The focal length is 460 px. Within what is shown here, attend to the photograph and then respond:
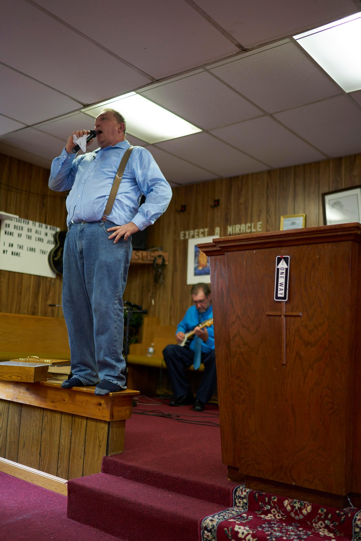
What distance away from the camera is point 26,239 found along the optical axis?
538 cm

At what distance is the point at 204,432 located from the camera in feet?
9.11

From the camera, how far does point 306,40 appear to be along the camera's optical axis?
3.02m

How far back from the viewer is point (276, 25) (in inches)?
111

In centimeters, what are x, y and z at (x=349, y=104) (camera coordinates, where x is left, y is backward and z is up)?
(-137, -374, 135)

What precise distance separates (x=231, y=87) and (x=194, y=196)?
7.53 ft

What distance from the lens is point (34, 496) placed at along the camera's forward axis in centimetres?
229

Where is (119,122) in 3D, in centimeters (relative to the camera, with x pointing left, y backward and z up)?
(33, -249, 80)

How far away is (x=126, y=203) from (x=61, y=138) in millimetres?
2753

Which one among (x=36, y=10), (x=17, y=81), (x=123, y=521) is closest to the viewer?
(x=123, y=521)

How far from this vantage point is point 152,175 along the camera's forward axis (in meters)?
2.32

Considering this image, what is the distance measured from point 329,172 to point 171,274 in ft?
7.41

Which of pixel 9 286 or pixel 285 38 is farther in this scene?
pixel 9 286

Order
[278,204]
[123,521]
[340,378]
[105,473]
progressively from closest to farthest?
[340,378] → [123,521] → [105,473] → [278,204]

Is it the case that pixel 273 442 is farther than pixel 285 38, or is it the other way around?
pixel 285 38

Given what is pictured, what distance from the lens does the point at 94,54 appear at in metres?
3.23

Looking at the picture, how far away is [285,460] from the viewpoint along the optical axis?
1.59 meters

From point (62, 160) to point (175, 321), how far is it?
349cm

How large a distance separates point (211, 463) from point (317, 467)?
653 millimetres

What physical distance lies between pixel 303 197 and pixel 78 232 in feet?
10.7

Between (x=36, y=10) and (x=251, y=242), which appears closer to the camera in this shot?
(x=251, y=242)

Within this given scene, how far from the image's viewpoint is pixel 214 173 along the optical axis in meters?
5.48

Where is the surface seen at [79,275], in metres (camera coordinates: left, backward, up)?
(0.52, -2.36, -0.02)
